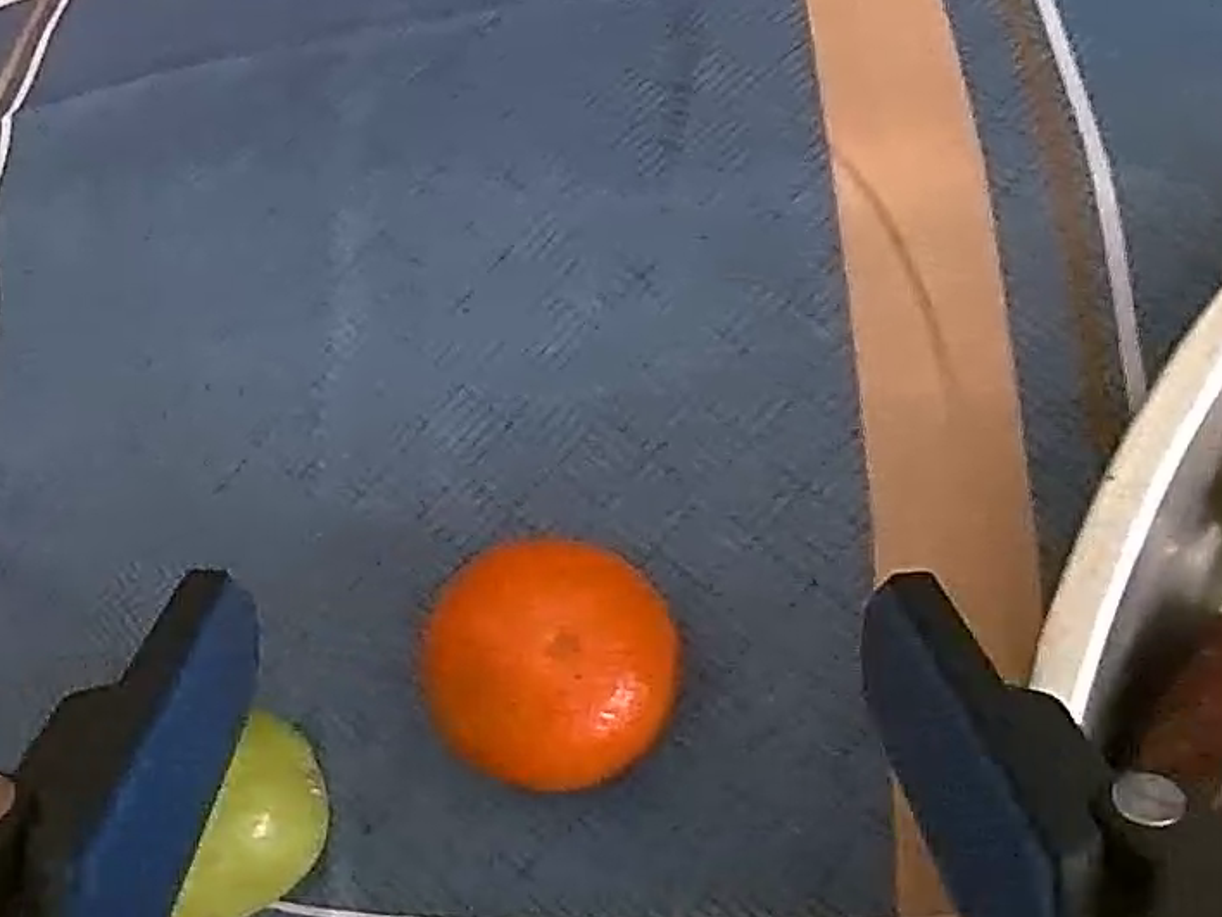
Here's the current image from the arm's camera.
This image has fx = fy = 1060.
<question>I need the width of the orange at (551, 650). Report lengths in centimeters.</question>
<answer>approx. 3.5 centimeters</answer>
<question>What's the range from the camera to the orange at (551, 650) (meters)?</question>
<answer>approx. 0.133 meters</answer>
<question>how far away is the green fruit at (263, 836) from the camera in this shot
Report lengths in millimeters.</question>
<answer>approx. 135 millimeters</answer>
